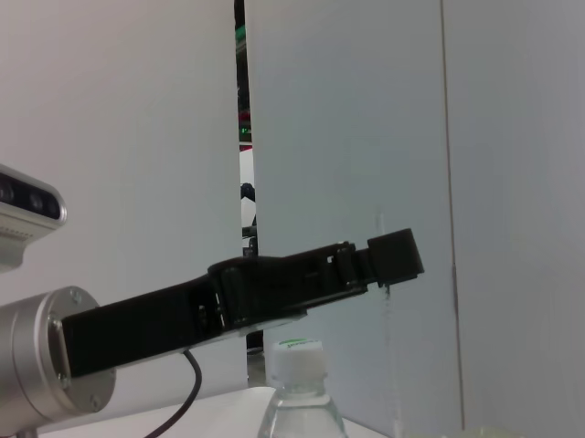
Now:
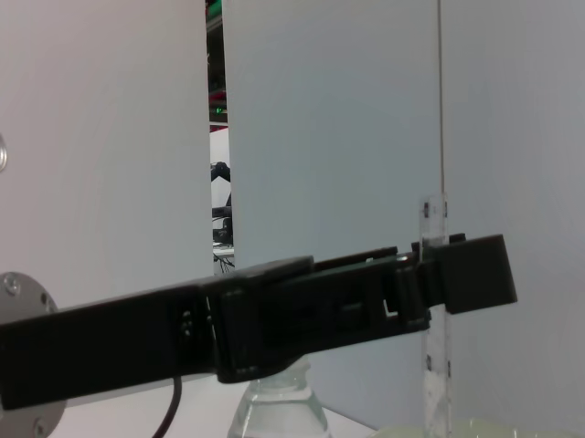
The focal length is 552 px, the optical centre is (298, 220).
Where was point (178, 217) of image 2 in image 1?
[209, 241]
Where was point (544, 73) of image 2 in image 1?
[539, 109]
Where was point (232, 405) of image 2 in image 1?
[261, 418]
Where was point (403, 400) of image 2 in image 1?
[421, 411]
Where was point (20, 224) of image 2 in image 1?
[66, 251]
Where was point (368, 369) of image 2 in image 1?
[388, 382]
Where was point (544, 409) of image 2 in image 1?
[549, 418]
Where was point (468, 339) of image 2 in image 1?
[479, 354]
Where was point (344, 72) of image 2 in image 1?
[359, 106]
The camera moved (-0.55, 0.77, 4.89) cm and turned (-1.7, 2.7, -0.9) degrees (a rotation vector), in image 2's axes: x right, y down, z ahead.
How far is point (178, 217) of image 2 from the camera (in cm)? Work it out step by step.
Same point in image 1: (209, 241)
Lens distortion: small
Corrected for the turn = (209, 241) rotated by (1.7, -2.7, 0.9) degrees = (182, 223)
Shift in y = 223 - 217 = 6 px, too small to triangulate
Depth by eye ~ 78.6 cm
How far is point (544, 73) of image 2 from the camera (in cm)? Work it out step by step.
Same point in image 1: (539, 109)
Lens distortion: small
Corrected for the turn = (539, 109) rotated by (1.7, -2.7, 0.9) degrees = (512, 98)
Shift in x = 512 - 544 = -32 px
Pixels from centre = 512 - 298 = 214 px
Depth = (focal length * move right - pixels from centre * move ahead) / shift = (552 * (-0.55) - 214 * 4.89) / (-32) = (-303.6 - 1046.46) / (-32) = -1350.06 / (-32) = 42.2 cm
